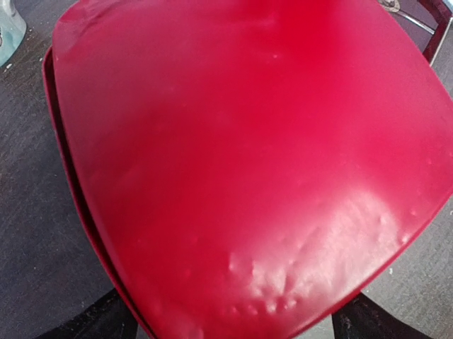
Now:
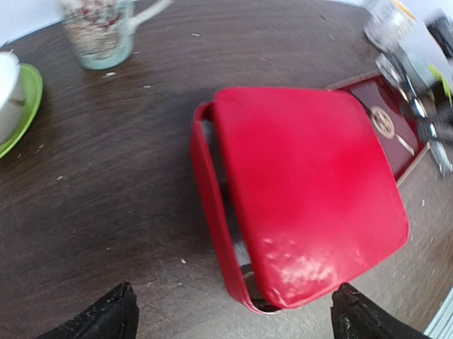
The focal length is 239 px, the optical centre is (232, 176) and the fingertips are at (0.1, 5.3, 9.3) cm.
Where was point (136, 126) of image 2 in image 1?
[32, 110]
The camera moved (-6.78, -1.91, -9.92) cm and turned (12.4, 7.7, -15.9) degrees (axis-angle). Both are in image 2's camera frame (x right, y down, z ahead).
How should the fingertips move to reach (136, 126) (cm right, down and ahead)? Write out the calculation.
In image 1: (32, 110)
Lens distortion: too large to triangulate
Depth ~ 23.9 cm
Right of the camera ~ -10.4 cm
Down from the camera ~ -5.5 cm
Offset = (right, down, depth) - fingertips = (-10.4, -5.5, 23.9) - (0.1, 5.3, 9.3) = (-10.5, -10.8, 14.6) cm
Between the fingers? no
